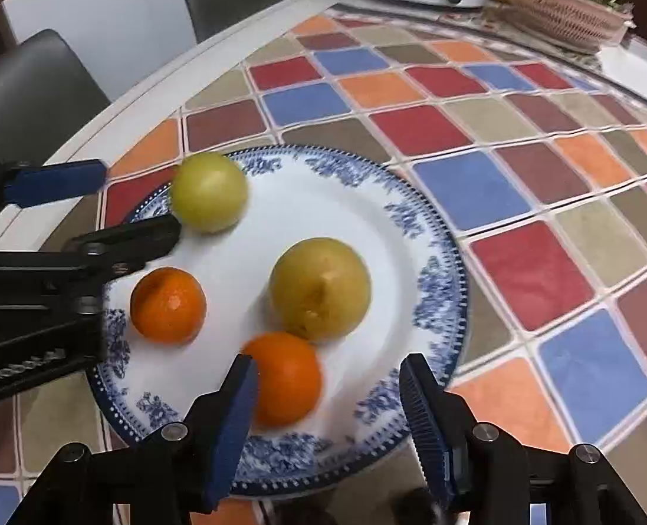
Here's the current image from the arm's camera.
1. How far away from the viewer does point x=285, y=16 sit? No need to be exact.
483 mm.
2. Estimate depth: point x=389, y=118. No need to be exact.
290 mm.
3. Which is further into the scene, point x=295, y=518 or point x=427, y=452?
Point x=295, y=518.
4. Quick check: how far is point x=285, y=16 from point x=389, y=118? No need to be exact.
353 mm.
